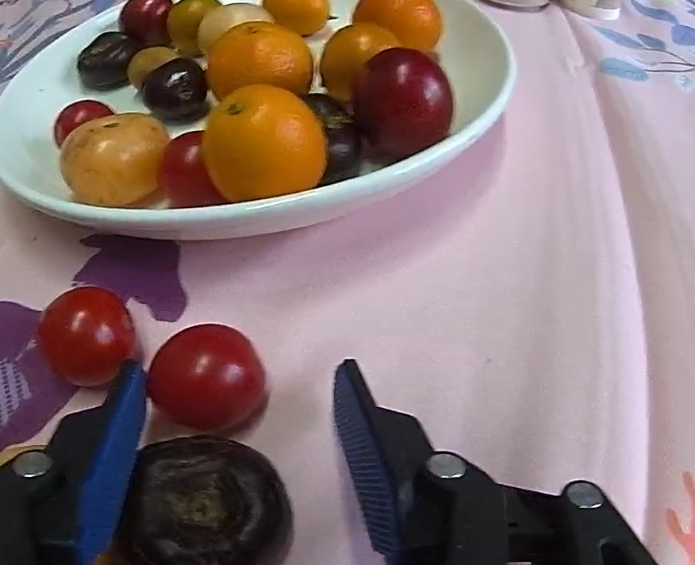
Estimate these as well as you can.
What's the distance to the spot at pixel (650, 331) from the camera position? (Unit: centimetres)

Estimated at 14.2 centimetres.

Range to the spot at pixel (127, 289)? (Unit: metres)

That's 0.160 metres.

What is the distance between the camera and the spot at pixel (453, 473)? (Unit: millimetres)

Estimated at 78 millimetres.

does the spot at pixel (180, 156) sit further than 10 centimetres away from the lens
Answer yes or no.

yes

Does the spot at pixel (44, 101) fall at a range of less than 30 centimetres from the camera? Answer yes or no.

yes

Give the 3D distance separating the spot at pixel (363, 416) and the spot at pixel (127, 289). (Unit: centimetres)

Looks like 10.6 centimetres.

